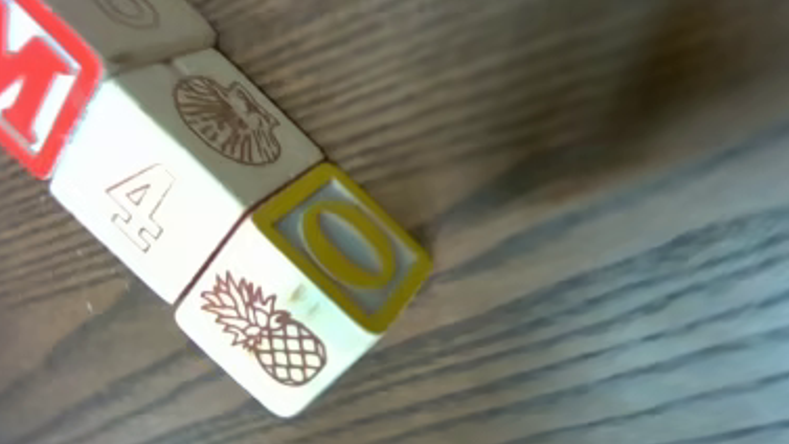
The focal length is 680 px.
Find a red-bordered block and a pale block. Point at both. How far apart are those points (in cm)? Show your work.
Red-bordered block: at (5, 57), depth ≈ 11.2 cm
Pale block: at (187, 147), depth ≈ 11.1 cm
Gap in the image plane ≈ 3.4 cm
Depth gap = 11.2 - 11.1 = 0.1 cm
Distance = √(gap in the image plane² + depth gap²) = √(3.4² + 0.1²) = 3.4 cm
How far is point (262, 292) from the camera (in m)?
0.115
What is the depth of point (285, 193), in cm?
12.0
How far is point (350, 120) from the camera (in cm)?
13.1
